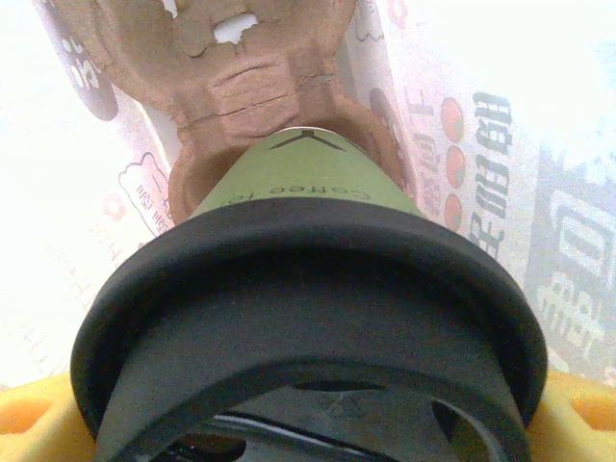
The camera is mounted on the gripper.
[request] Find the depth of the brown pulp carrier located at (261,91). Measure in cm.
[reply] 16.0 cm.
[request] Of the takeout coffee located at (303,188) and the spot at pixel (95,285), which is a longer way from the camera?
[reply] The spot at pixel (95,285).
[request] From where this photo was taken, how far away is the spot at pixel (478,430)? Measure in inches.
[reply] 2.2 in.
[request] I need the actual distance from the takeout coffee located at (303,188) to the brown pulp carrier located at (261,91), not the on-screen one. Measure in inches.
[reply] 4.1 in.
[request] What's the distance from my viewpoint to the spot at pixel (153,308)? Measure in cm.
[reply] 6.2 cm.
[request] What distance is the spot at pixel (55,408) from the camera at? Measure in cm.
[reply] 6.7 cm.
